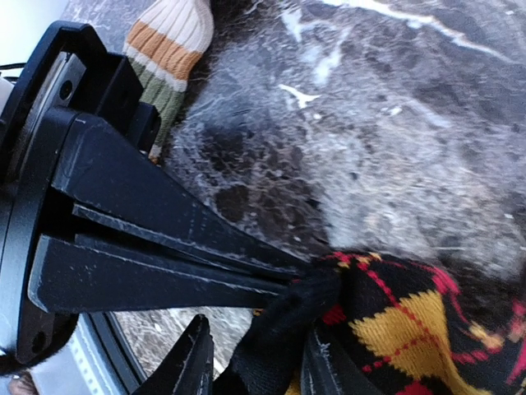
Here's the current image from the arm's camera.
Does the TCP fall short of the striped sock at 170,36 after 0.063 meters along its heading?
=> Yes
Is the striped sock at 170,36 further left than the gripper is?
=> Yes
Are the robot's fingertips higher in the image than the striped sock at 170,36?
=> No
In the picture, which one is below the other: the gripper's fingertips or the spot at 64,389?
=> The spot at 64,389
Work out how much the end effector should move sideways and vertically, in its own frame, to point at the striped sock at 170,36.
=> Left 0.050 meters, up 0.111 meters
